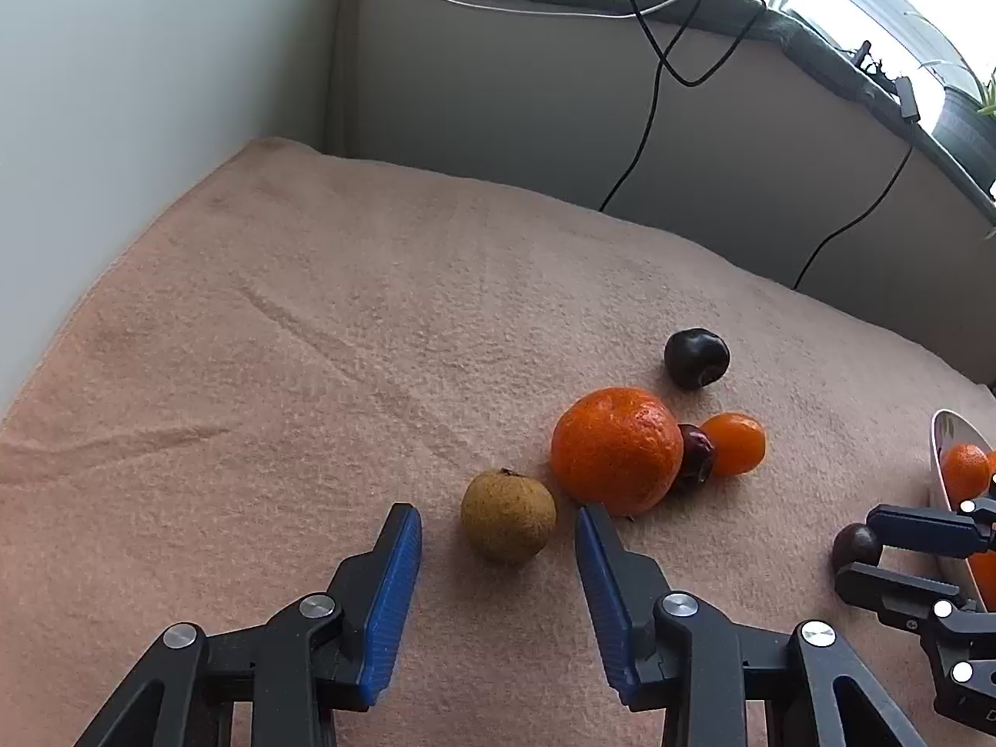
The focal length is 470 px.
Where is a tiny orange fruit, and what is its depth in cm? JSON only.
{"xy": [616, 447], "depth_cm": 13.0}
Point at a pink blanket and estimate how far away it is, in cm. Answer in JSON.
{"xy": [322, 343], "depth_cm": 16.2}
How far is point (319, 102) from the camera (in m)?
0.332
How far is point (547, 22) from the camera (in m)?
0.288
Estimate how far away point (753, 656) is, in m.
0.064
